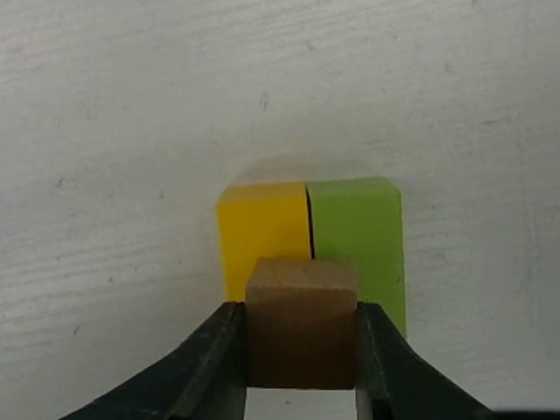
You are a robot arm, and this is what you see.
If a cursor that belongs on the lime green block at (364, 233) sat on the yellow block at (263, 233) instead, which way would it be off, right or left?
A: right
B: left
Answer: B
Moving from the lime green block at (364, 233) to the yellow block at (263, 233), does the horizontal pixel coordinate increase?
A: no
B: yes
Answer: A
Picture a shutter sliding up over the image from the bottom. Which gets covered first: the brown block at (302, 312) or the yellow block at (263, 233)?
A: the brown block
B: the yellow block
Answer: A
